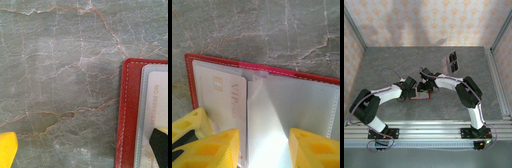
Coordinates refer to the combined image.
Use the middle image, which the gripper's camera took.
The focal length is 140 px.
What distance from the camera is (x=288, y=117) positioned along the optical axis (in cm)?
9.4

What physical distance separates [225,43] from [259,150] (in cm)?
9.3

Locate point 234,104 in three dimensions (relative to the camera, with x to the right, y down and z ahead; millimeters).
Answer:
(-18, 17, 115)

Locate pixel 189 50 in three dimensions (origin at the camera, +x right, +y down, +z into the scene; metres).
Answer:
(-0.063, -0.032, 0.133)

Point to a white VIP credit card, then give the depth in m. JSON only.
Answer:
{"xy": [228, 99], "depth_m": 0.117}

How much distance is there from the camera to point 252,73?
100 mm

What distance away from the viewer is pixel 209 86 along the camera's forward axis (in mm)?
124

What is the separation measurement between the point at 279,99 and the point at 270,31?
0.046 meters

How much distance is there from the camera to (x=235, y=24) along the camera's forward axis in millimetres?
99

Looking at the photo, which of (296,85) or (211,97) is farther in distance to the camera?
(211,97)

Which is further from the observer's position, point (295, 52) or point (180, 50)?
point (180, 50)

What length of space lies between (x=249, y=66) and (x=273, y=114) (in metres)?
0.039

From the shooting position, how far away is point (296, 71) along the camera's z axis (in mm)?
86

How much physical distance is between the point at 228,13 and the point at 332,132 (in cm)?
10.8

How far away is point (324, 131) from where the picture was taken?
0.085 m

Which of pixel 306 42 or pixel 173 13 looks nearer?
pixel 306 42

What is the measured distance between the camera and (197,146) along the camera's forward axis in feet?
0.228

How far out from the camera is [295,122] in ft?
0.305
